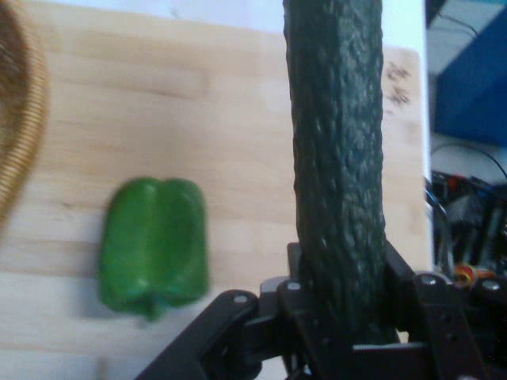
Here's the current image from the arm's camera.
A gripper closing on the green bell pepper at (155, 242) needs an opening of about 2.4 in.
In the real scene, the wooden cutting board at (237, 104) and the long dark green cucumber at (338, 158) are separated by 9.3 in, point to point.
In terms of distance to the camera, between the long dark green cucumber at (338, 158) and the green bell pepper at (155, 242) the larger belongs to the green bell pepper.
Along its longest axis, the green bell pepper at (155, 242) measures 3.4 in.
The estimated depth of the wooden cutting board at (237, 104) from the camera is 14.7 in.
